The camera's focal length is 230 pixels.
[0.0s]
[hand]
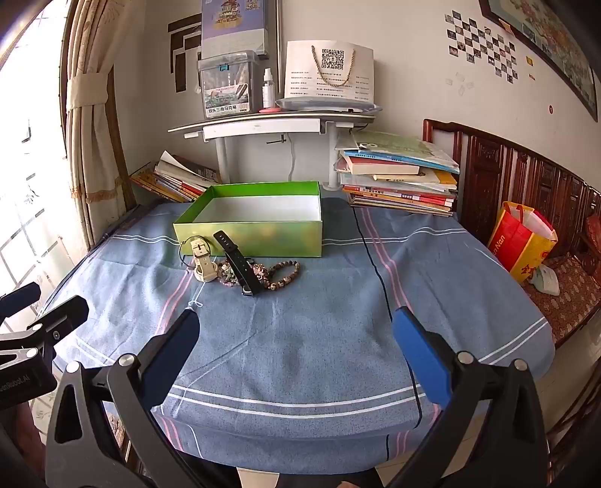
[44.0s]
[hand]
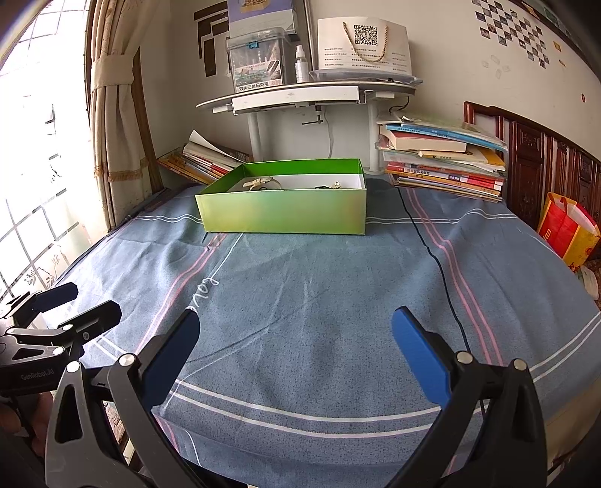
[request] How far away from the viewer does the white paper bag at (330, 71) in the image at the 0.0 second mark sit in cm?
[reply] I'd say 47 cm.
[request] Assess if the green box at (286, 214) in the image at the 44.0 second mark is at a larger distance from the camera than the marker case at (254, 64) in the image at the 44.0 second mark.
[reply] No
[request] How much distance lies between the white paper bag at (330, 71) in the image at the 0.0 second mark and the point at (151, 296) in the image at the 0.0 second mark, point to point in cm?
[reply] 64 cm
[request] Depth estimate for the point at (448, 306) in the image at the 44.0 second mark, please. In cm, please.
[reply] Estimated at 20 cm.
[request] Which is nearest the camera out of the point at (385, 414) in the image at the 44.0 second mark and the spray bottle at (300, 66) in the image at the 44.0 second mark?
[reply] The point at (385, 414) in the image at the 44.0 second mark, by the look of it.
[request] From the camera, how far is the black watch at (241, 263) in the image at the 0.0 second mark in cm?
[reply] 33 cm, roughly.
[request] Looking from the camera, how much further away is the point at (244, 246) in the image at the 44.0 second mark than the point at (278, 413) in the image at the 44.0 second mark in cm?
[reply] 21 cm, approximately.
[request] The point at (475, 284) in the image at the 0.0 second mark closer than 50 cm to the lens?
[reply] Yes
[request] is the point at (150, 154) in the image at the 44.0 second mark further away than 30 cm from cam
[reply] Yes
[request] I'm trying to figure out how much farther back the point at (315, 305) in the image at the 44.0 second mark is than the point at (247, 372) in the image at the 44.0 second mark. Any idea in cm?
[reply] 6 cm more distance.
